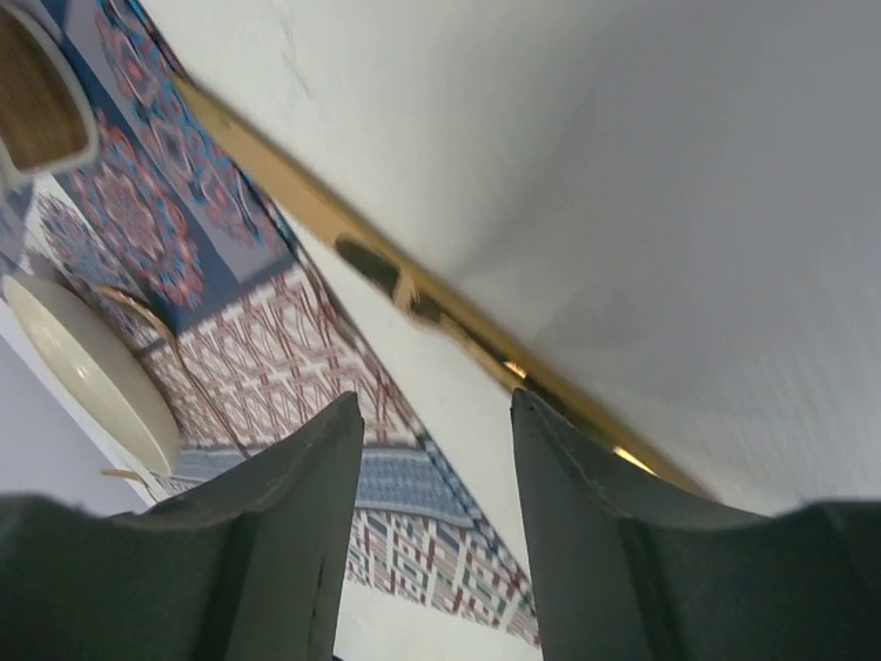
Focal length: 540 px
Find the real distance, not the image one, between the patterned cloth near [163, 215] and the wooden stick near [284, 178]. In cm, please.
~11 cm
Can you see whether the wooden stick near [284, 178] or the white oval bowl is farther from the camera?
the white oval bowl
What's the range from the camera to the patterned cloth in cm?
~25 cm
